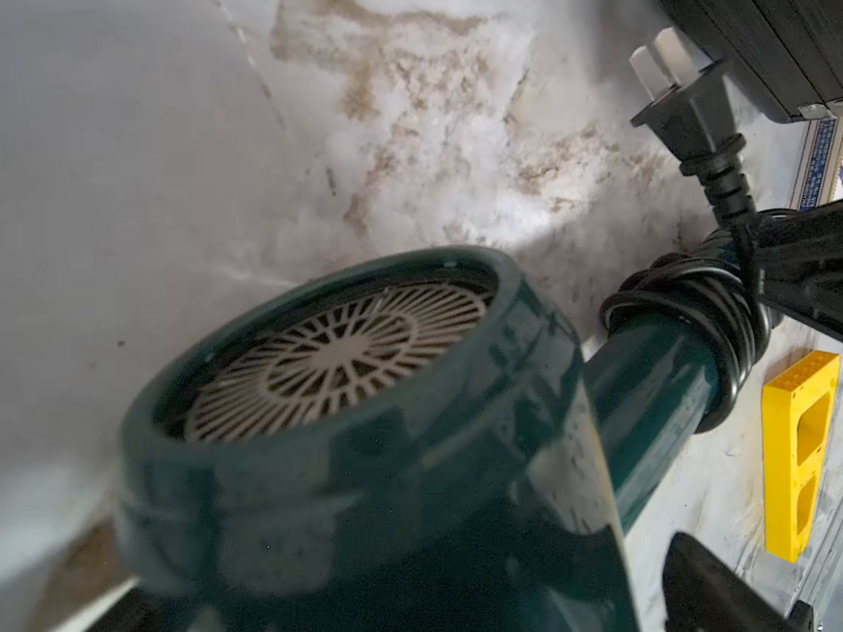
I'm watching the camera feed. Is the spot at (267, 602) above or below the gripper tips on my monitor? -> below
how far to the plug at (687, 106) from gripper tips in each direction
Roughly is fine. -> right 7 centimetres, then up 7 centimetres, then forward 8 centimetres
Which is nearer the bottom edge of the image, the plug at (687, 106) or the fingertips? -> the fingertips
